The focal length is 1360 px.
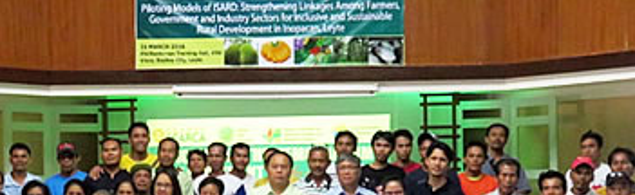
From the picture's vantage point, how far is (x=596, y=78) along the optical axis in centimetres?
1245

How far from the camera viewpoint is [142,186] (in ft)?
32.2

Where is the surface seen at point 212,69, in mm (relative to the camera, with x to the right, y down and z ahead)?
(-1012, -270, 13071)

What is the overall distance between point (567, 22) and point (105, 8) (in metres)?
4.41

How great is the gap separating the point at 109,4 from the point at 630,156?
556cm

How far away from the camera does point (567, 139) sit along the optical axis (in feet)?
45.9

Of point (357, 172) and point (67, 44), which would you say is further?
point (67, 44)

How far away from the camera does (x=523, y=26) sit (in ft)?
43.1

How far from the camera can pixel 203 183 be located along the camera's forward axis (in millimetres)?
9154

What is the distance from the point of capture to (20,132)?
1414 centimetres

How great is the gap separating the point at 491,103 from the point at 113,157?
16.6 feet

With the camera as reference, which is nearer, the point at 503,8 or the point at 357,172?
the point at 357,172

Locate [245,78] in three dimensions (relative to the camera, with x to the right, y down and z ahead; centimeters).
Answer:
(-70, -18, 1306)

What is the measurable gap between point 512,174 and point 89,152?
6.59 m

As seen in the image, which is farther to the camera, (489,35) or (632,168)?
(489,35)

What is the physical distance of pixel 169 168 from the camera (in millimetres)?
10402

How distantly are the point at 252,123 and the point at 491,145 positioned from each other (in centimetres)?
379

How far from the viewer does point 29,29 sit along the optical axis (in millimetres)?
13107

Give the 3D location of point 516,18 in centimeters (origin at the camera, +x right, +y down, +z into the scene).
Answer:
(192, -76, 1321)

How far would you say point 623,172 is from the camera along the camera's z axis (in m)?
9.87

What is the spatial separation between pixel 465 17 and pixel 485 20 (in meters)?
0.20
